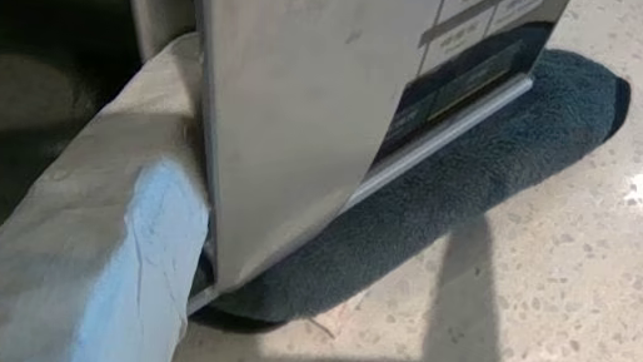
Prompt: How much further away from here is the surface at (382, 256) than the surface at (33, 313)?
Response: That's about 16.6 cm.

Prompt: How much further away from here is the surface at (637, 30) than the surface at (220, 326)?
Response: That's about 6.8 cm.

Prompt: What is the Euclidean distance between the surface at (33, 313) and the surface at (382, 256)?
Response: Somewhere around 17.2 cm.

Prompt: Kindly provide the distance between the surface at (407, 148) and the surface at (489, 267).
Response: 5.2 cm

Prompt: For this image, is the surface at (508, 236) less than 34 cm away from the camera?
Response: yes

